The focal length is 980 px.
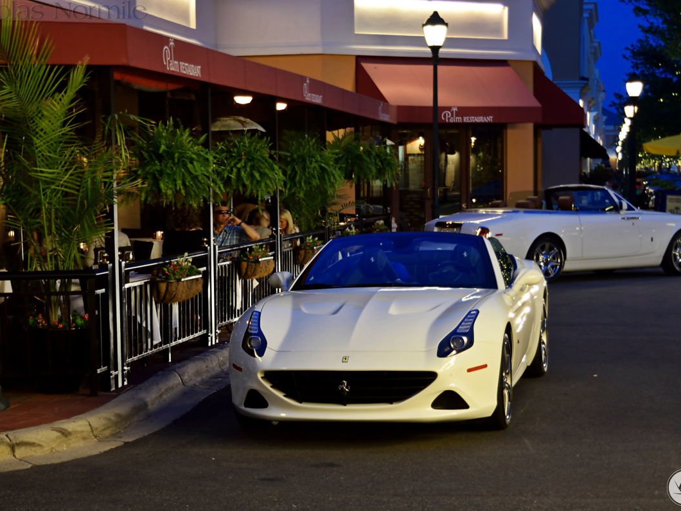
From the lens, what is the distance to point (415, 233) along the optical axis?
8236 mm

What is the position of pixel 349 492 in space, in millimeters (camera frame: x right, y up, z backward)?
(47, -1276, -5265)

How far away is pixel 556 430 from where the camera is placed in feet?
21.6

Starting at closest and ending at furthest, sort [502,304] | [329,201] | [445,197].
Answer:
[502,304] → [329,201] → [445,197]

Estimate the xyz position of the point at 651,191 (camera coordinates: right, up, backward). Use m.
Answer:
(14.68, 3.01, -45.97)

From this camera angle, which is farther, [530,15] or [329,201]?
[530,15]

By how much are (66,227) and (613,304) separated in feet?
27.6

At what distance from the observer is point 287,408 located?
6.19 metres

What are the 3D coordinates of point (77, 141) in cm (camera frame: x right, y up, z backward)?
(-226, 98, -839)

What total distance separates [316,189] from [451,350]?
8.74 meters

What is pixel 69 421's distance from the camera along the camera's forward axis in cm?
670

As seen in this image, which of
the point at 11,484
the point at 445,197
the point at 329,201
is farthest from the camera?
the point at 445,197

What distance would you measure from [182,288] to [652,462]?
4.84 m

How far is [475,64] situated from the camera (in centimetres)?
2706

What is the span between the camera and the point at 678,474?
18.0 ft

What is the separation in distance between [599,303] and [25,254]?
796cm

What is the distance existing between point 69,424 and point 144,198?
11.2 ft

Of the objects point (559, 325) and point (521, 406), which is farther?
point (559, 325)

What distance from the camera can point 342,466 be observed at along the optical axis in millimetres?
5785

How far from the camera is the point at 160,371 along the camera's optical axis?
28.3 feet

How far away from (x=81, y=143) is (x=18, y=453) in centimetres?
318

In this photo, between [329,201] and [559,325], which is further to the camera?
[329,201]

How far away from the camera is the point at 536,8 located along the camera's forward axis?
2992 cm
